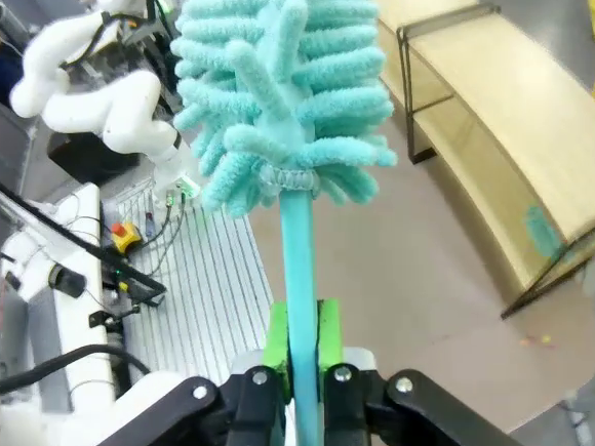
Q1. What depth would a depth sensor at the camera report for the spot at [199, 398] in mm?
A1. roughly 102 millimeters

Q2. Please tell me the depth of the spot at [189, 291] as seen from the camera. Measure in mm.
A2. roughly 1007 millimeters

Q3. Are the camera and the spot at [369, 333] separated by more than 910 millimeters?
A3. no

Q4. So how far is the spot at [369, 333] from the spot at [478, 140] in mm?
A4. roughly 418 millimeters

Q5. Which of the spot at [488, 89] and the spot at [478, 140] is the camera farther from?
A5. the spot at [478, 140]

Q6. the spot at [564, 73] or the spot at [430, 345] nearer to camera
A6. the spot at [564, 73]

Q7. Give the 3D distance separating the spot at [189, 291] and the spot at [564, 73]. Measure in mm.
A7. roughly 1007 millimeters

